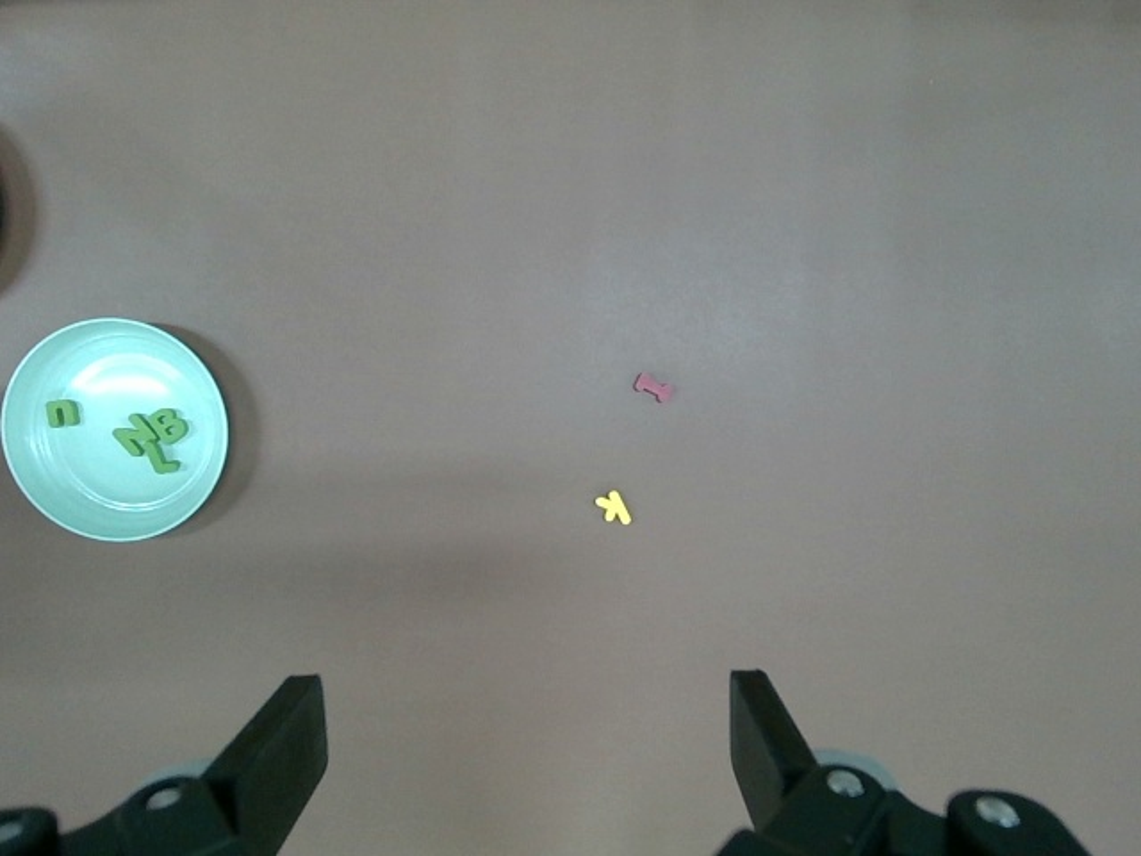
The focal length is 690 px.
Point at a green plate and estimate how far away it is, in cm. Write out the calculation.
Location: (113, 419)
Edge pixels: (33, 349), (195, 510)
Apparent size = √((195 − 33)² + (510 − 349)²) = 228 px
Actual size ≈ 18.9 cm
Depth = focal length × actual size ÷ apparent size = 690 × 18.9 ÷ 228 = 57.2 cm
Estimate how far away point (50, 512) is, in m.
0.582
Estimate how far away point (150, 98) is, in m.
0.575
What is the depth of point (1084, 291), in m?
0.597
